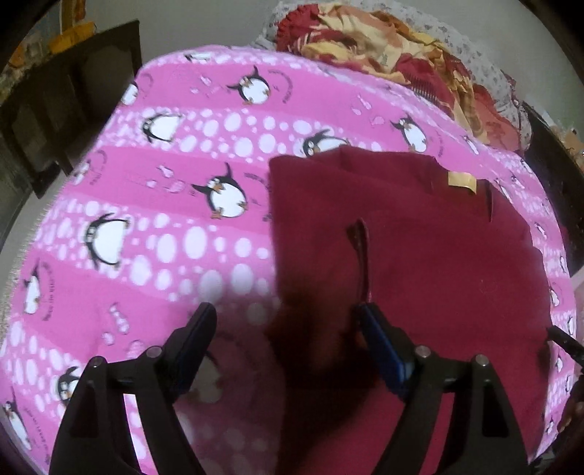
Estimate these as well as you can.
Judging by eye, point [319, 112] is 0.21 m from the camera.
Of point [249, 84] and point [291, 230], the lower depth value goes to point [291, 230].
From the viewpoint of this photo, point [352, 329] is 0.13 m away.
Of point [201, 224] and point [295, 345], the one sitting further away is point [201, 224].
Point [318, 208] sits 0.16 m from the camera.
